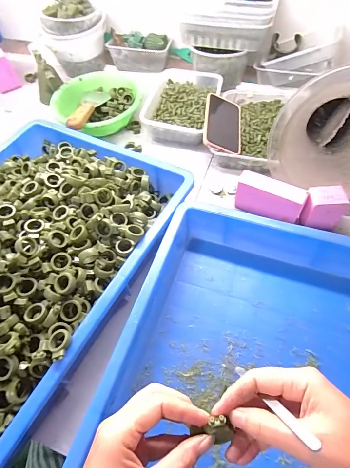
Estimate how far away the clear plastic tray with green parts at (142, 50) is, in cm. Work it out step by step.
Edge pixels: (105, 45), (168, 52)
Physical span ≈ 17.2 cm
Apparent span = √((168 - 105)² + (52 - 45)²) = 63 px
Focal length ≈ 290 px
Depth = focal length × physical span / apparent span = 290 × 17.2 / 63 = 79.2 cm
